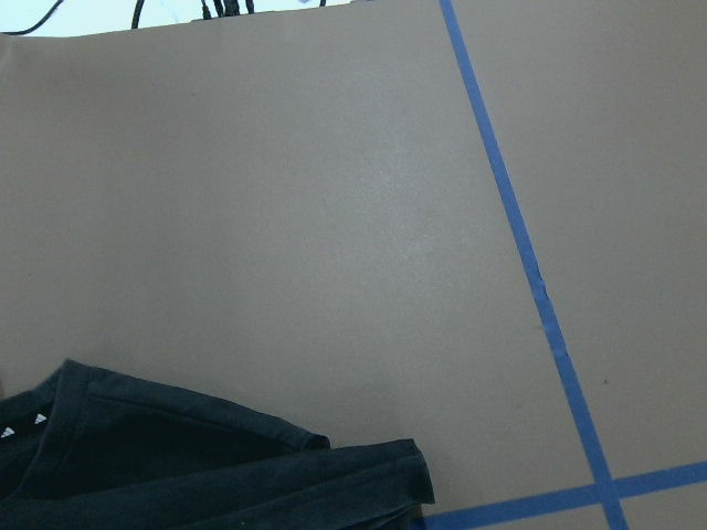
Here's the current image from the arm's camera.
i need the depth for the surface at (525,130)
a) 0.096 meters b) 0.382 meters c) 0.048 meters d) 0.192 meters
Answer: b
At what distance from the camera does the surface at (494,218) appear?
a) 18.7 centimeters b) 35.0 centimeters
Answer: b
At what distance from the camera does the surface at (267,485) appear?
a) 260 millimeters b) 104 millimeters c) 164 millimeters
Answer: a
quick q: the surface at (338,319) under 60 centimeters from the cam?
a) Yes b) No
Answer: a
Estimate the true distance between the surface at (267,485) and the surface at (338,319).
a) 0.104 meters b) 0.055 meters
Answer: a
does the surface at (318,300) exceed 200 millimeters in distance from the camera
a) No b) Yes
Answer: b
